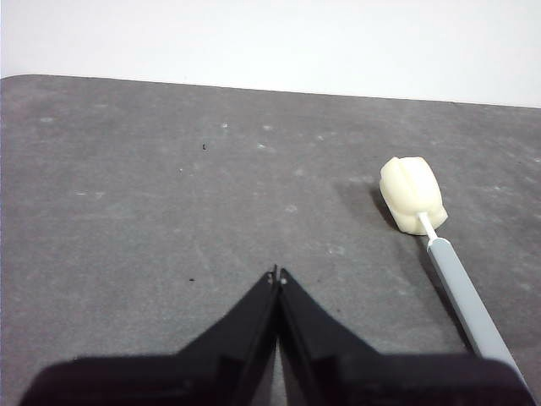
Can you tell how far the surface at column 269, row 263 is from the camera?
0.317 m.

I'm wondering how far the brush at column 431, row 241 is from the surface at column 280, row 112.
0.386 m.

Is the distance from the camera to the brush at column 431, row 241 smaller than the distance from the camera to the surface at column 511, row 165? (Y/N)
Y.

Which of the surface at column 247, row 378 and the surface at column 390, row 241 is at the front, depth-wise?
The surface at column 247, row 378.

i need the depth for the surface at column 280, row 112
0.645 m.

